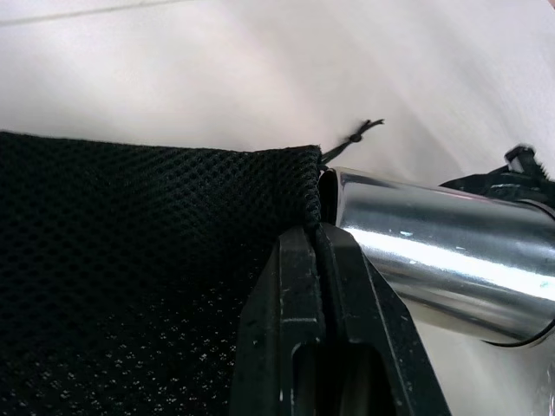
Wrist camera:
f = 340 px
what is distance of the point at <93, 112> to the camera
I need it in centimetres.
About 15.0 centimetres.
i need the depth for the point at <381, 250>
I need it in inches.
About 4.5 inches.
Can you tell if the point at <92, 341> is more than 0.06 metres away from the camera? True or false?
True.
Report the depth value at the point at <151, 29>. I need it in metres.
About 0.184 metres.
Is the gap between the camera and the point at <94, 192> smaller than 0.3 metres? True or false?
True.
